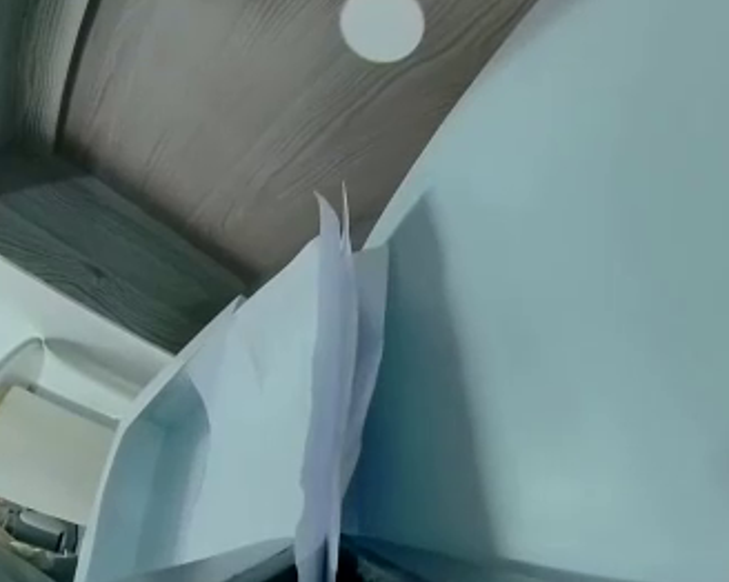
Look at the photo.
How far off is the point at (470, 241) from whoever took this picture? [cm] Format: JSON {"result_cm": 13.6}
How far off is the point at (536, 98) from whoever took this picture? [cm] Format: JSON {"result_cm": 12.8}
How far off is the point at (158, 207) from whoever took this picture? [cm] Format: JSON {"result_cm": 34.3}
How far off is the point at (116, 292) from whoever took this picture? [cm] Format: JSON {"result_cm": 30.2}
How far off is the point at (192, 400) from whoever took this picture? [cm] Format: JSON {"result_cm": 25.0}
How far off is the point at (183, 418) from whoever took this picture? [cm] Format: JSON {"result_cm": 25.6}
